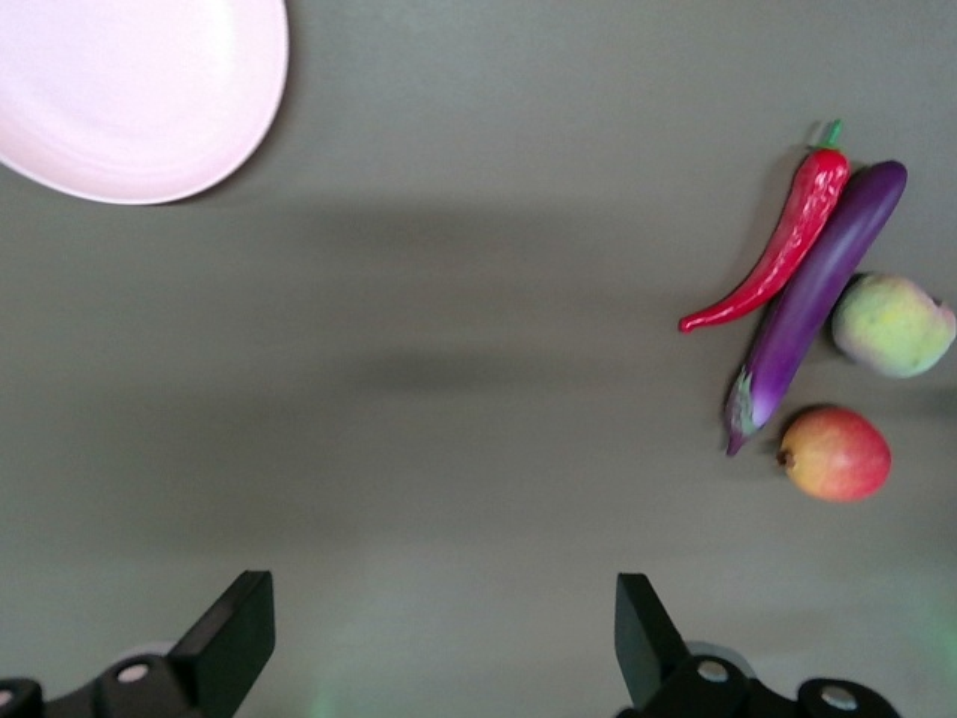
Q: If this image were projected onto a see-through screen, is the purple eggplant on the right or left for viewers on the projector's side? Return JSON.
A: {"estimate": "right"}
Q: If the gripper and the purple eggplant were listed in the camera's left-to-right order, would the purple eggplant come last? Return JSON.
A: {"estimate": "yes"}
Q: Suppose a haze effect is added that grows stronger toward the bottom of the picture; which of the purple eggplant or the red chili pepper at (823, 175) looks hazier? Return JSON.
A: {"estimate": "the purple eggplant"}
